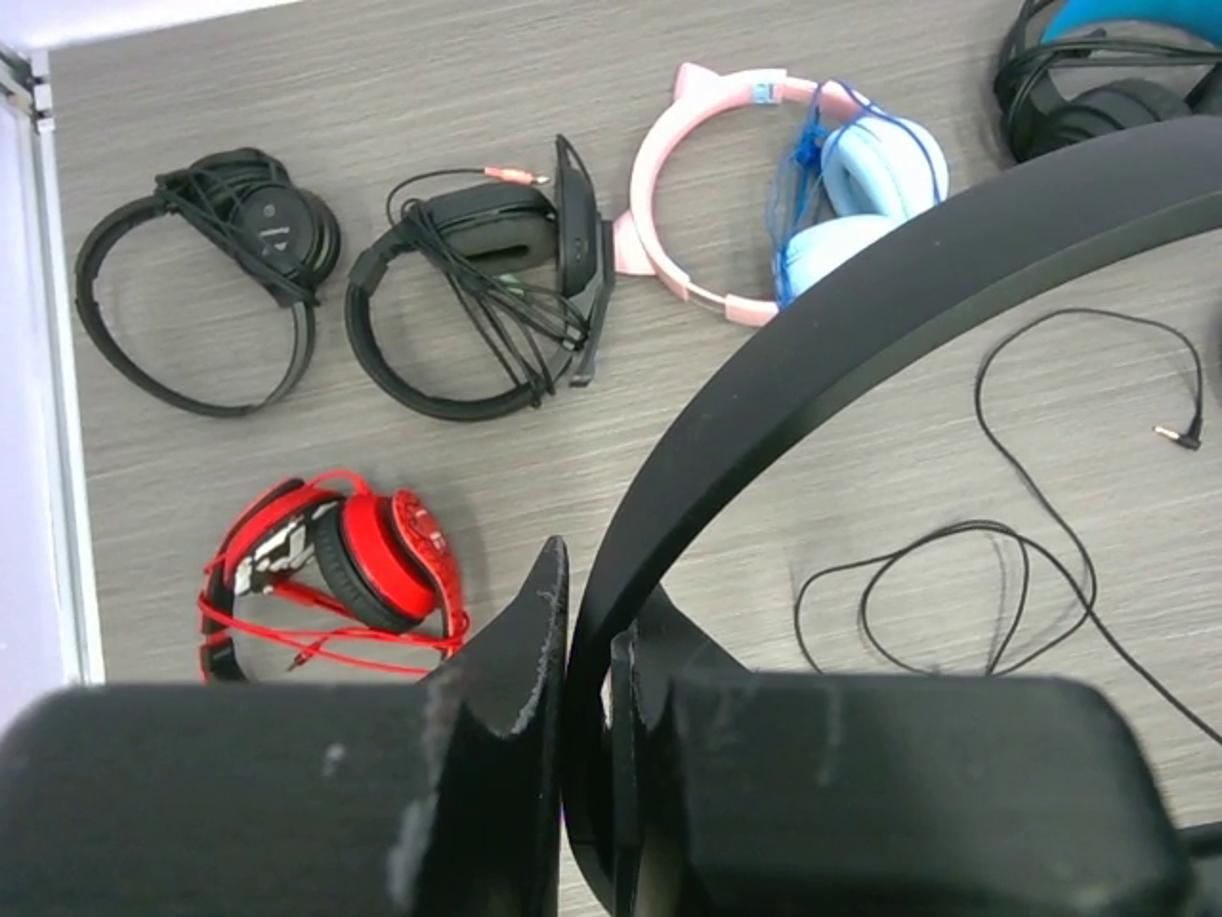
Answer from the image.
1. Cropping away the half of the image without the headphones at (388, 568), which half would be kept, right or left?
left
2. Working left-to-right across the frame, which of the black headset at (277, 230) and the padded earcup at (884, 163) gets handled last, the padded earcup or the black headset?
the padded earcup
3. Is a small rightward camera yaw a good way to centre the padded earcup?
yes
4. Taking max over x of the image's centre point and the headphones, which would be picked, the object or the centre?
the centre
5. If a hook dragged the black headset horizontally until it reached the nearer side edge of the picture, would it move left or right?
left
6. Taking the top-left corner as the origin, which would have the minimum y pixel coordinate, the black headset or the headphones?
the black headset
